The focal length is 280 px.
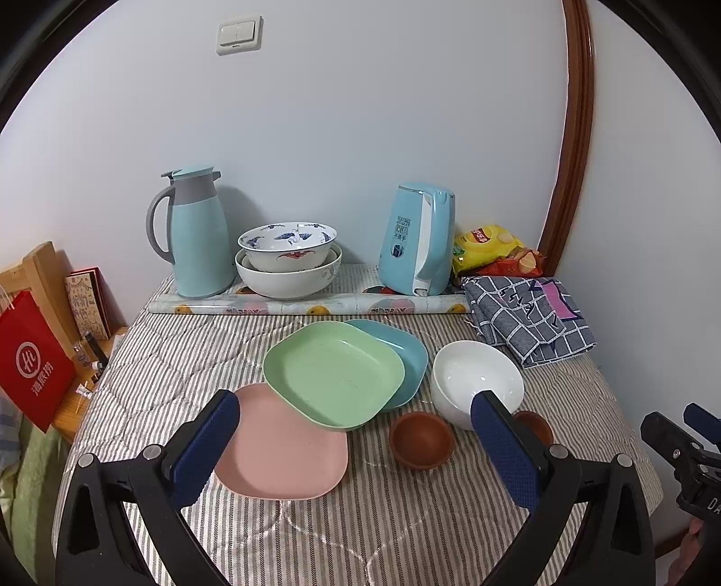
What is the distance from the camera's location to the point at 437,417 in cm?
28.6

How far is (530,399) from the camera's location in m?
0.338

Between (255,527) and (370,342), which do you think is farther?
(370,342)

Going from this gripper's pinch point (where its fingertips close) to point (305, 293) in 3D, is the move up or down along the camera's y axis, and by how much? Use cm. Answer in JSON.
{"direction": "up", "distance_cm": 6.8}

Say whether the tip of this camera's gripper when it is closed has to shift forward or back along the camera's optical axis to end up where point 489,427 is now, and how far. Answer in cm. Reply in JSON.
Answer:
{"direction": "back", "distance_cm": 4.1}

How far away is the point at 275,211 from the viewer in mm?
535

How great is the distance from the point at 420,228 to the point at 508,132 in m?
0.373

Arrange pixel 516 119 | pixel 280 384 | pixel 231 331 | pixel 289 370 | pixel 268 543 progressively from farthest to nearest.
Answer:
pixel 516 119 → pixel 231 331 → pixel 289 370 → pixel 280 384 → pixel 268 543

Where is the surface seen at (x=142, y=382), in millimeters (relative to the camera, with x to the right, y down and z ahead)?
(-313, 99, 306)

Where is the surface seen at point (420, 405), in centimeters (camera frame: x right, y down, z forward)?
(8.1, 11.6, 33.2)

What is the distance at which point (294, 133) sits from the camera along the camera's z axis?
0.447 meters

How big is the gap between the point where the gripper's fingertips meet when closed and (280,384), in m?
0.186

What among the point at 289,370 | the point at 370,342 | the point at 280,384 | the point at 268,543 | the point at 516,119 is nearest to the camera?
the point at 268,543

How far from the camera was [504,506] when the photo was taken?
0.708 ft

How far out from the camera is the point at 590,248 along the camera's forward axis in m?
0.500

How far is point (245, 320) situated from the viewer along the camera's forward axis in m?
0.438

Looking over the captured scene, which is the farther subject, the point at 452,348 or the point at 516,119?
the point at 516,119

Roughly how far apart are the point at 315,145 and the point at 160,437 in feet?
1.812

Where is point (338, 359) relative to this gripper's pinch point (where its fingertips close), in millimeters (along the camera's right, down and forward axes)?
(-22, 22, 208)

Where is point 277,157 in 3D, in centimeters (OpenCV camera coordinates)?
(-15.5, -31.0, 47.1)

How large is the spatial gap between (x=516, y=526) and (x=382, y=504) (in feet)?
0.510

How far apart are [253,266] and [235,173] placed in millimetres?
217

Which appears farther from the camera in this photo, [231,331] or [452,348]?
[231,331]

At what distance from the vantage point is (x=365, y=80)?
39.7cm

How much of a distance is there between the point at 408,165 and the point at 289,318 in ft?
1.285

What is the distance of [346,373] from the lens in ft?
1.065

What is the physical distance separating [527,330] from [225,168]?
0.629 meters
